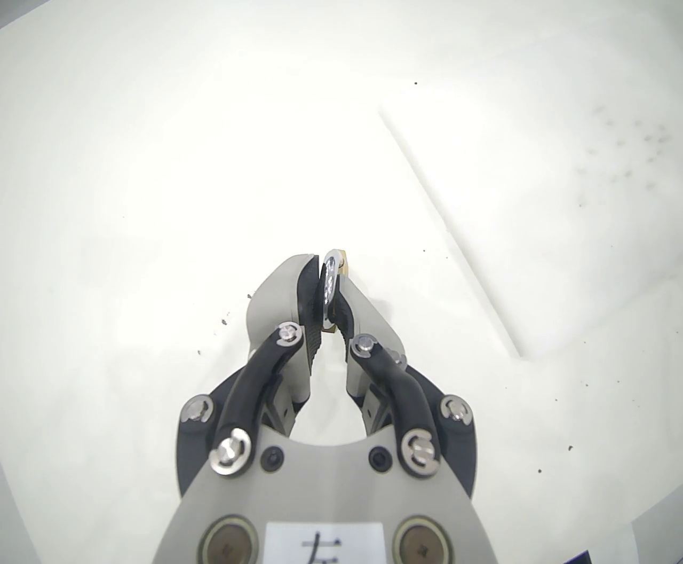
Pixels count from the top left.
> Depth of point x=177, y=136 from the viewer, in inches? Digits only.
7
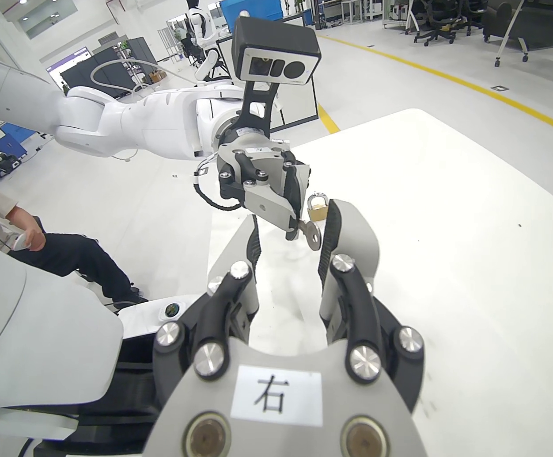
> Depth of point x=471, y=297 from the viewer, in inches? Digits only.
10
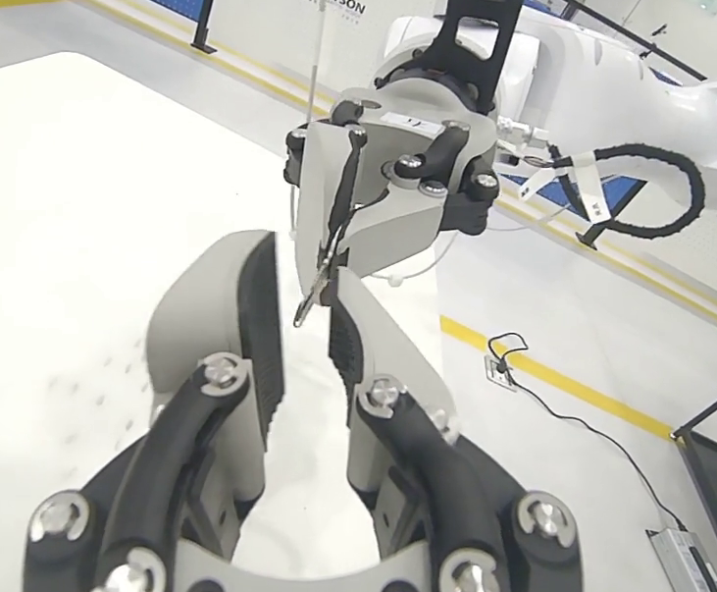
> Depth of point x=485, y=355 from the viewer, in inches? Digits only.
74
